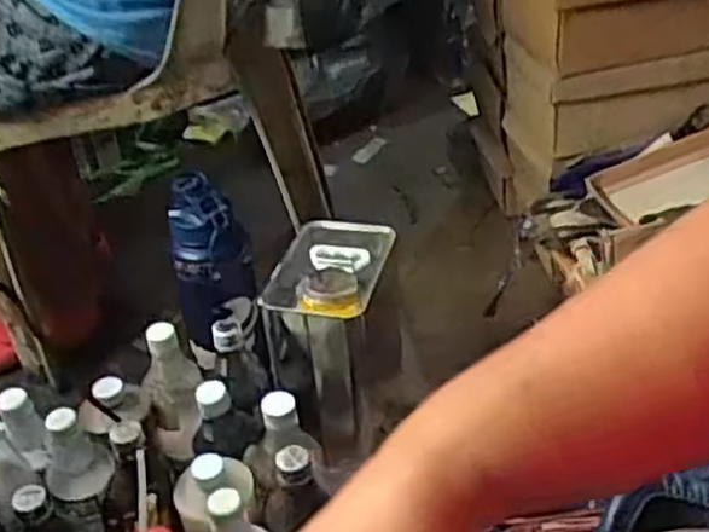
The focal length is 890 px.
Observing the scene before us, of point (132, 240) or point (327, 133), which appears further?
point (327, 133)

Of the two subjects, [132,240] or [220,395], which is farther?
[132,240]

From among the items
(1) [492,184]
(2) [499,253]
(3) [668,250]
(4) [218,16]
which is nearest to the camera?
(3) [668,250]

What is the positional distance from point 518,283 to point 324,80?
65.2 cm

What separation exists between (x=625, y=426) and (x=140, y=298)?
1073 millimetres

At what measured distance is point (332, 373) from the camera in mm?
938

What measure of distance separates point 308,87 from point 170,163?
282 millimetres

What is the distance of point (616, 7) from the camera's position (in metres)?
1.000

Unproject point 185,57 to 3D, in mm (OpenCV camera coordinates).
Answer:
(-183, -225, 954)

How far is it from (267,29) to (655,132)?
48.3 cm

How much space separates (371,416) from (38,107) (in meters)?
0.494

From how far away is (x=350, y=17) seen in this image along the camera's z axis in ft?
5.549

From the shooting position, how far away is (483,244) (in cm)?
127.2

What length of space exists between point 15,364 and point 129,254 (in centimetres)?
23.9

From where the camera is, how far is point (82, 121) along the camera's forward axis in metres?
0.902

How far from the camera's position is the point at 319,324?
89.2cm

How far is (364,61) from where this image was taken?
157.1cm

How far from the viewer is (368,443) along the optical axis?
40.09 inches

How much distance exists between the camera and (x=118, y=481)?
78.4 cm

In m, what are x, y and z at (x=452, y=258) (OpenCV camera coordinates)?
(0.135, -0.011, 1.229)

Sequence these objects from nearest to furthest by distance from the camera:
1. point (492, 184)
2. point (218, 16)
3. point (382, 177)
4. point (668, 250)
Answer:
1. point (668, 250)
2. point (218, 16)
3. point (492, 184)
4. point (382, 177)

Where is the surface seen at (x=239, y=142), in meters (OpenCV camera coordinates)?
(-0.203, -0.219, 1.567)
